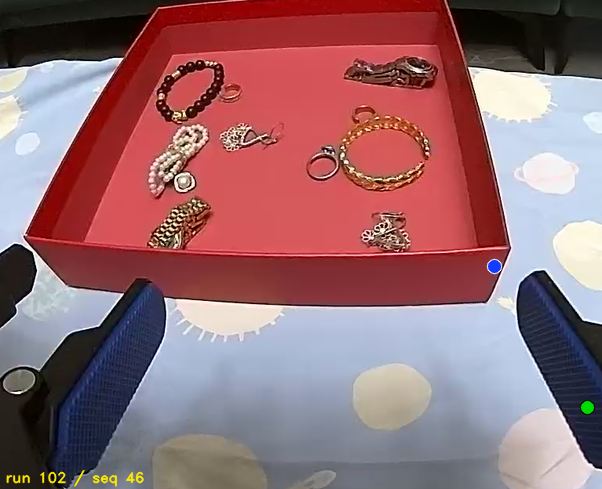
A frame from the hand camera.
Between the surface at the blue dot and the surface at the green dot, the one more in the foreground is the surface at the green dot.
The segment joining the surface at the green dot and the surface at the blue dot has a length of 13.8 centimeters.
